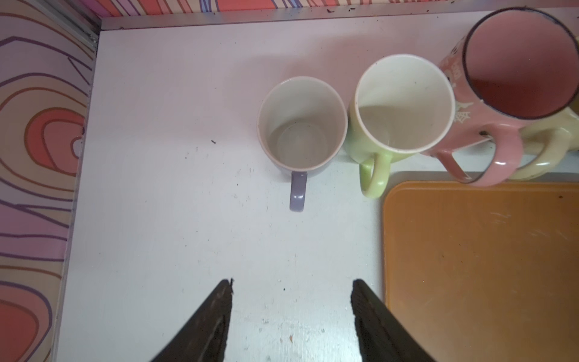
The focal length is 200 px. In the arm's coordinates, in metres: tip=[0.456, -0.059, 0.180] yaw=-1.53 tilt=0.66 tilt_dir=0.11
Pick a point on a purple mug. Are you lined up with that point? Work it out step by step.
Purple mug: at (302, 125)
Where the gripper would land if lowered vertically: (296, 248)
Error right in the picture ≈ 0.010 m
Error up in the picture ≈ 0.153 m
Picture right, in the arm's axes = (cos(yaw), sin(yaw)) = (cos(-1.53), sin(-1.53)) = (0.041, -0.999)
Picture up, in the arm's axes = (-sin(yaw), cos(yaw)) = (0.999, 0.041)
Move = error right × picture right + error up × picture up = 0.010 × (0.041, -0.999) + 0.153 × (0.999, 0.041) = (0.153, -0.004) m
New position = tip + move = (0.456, -0.059) + (0.153, -0.004) = (0.609, -0.063) m
Length of the move = √(0.153² + (-0.004)²) = 0.153 m
Lined up (within 0.02 m)? 0.153 ≥ 0.02, so no
